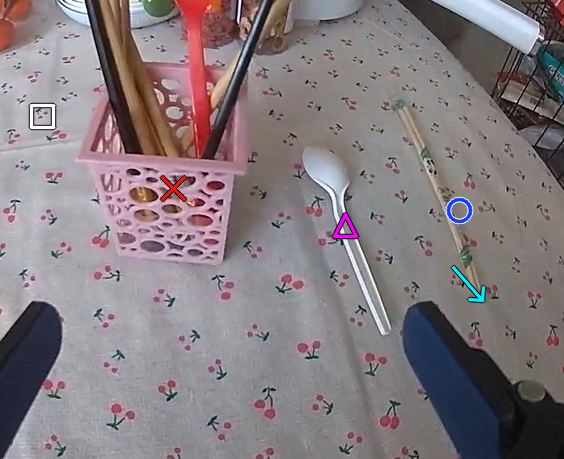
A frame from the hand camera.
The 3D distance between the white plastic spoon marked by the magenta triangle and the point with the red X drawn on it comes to 14.0 centimeters.
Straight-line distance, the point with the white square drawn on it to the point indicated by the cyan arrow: 37.8 centimeters.
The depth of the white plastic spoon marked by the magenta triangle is 28.8 centimeters.
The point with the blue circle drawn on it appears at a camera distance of 31.6 centimeters.
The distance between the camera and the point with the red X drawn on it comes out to 18.8 centimeters.
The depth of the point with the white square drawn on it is 29.1 centimeters.
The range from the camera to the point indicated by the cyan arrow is 27.2 centimeters.
